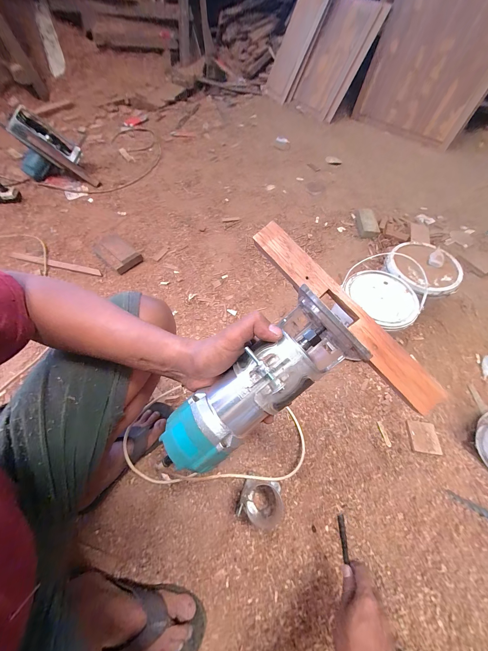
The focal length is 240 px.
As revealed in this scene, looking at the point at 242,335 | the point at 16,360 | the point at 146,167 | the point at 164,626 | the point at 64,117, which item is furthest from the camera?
the point at 64,117

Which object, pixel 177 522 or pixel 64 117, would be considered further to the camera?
pixel 64 117

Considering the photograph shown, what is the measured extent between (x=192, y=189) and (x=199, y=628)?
152.6cm

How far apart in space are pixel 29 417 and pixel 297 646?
613mm

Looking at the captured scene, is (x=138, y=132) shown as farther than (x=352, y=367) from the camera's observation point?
Yes

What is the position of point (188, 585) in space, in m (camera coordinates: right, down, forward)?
(-0.110, 0.513, 0.476)

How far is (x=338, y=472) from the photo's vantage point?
572mm

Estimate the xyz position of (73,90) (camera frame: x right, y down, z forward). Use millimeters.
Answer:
(-1226, -1687, 1730)

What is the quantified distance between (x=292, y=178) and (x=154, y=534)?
5.145 feet

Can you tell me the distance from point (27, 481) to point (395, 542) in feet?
2.240

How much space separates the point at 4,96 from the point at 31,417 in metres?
2.628

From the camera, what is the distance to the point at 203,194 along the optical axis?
4.073 feet

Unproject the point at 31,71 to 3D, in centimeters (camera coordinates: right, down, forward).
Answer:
(-155.3, -185.3, 175.6)

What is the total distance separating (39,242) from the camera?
1.014 m

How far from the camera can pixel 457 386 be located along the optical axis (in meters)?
0.719

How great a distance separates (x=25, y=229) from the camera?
1.036 meters

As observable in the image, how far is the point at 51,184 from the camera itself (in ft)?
4.091

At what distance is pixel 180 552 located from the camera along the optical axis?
0.502 meters

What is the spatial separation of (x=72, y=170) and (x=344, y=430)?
1684mm

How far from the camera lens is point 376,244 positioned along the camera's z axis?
3.362 feet

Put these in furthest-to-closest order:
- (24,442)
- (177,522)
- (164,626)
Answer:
(177,522) > (164,626) > (24,442)

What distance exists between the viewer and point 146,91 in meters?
2.040

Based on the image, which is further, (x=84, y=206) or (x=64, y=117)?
(x=64, y=117)
